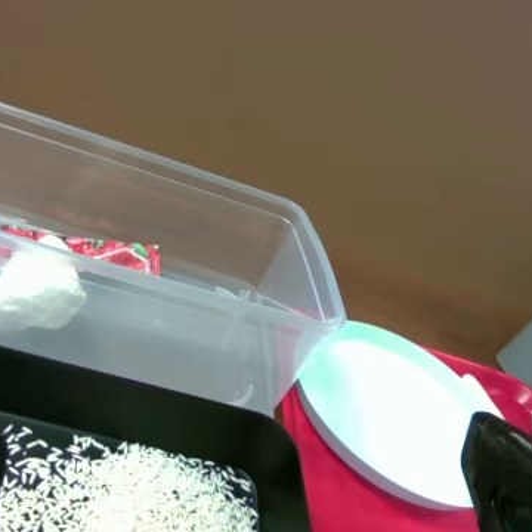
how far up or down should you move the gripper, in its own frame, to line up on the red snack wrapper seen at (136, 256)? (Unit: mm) Move the gripper 105 millimeters down.
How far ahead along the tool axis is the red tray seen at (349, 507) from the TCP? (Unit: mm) Roughly 133 millimeters.
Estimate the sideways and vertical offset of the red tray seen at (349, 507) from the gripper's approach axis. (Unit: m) Shift 0.073 meters right and 0.196 meters down.
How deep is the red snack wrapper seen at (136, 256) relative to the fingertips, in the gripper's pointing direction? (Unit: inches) 12.3 inches or so.
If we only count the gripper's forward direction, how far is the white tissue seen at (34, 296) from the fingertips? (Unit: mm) 153 millimeters from the fingertips.
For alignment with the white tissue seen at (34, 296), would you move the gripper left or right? Pretty sure it's left.
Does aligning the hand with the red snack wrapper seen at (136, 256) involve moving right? No
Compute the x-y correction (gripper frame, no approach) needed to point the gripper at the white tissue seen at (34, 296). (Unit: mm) It's 107 millimeters left and 55 millimeters down.
